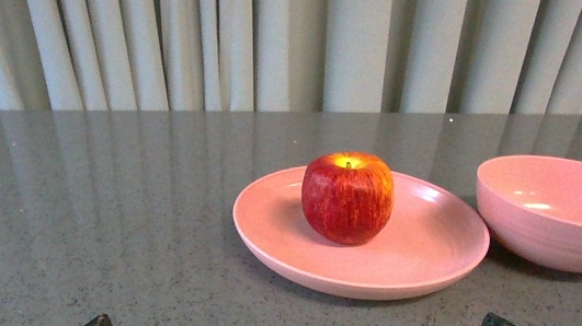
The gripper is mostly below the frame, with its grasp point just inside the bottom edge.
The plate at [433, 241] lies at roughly 13.8 inches from the camera.
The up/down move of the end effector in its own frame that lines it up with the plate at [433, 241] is 4.5 inches down.
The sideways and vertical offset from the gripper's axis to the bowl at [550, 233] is 7.5 inches right and 3.0 inches down.
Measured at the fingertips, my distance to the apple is 8.7 inches.
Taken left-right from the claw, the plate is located 5.5 inches right.
